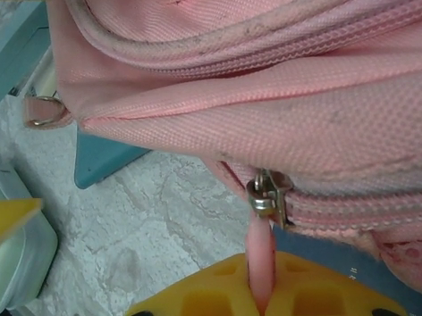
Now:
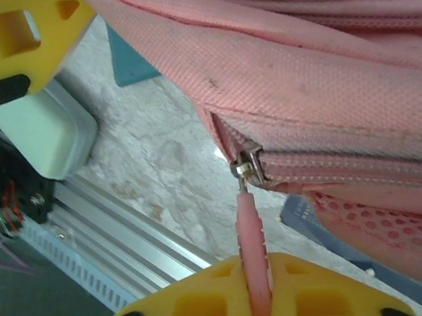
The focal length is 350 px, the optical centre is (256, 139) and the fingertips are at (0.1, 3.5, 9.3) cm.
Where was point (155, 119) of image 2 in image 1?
[112, 224]
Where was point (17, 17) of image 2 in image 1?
out of view
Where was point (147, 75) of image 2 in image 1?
[105, 168]
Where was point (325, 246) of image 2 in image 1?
out of view
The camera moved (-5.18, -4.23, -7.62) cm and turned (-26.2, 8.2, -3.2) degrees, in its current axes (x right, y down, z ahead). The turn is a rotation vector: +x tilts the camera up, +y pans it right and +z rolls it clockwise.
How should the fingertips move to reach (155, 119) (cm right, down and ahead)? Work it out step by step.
Match in image 1: (112, 224)
Lens distortion: small
Without the rotation = (112, 224) rotated by (26.2, -8.2, 3.2) degrees = (48, 51)
Disparity in x = 48 - 155 = -107 px
Pixels from centre = 48 - 256 = -208 px
Depth = (focal length · move right - pixels from centre · move ahead) / disparity = (350 · (-5.18) - (-208) · (-7.62)) / (-107) = (-1813 - 1584.96) / (-107) = -3397.96 / (-107) = 31.8 cm
Right of the camera = (x - centre x) · depth / focal length = (155 - 256) · 31.8 / 350 = -9.2 cm
Down from the camera = (y - centre y) · depth / focal length = (119 - 139) · 31.8 / 350 = -1.8 cm
Offset = (right, down, depth) - fingertips = (-9.2, -1.8, 31.8) - (0.1, 3.5, 9.3) = (-9.3, -5.3, 22.5) cm
Would the fingertips close on that exact spot? no
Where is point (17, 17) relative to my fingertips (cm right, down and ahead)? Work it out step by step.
Match in image 1: out of view, so can't triangulate
Depth ≈ 9.4 cm
Right of the camera = (x - centre x) · depth / focal length = (17 - 256) · 9.4 / 350 = -6.4 cm
Down from the camera = (y - centre y) · depth / focal length = (17 - 139) · 9.4 / 350 = -3.3 cm
Offset = (right, down, depth) - fingertips = (-6.4, -3.3, 9.4) - (0.1, 3.5, 9.3) = (-6.5, -6.8, 0.1) cm
Would the fingertips close on that exact spot? no
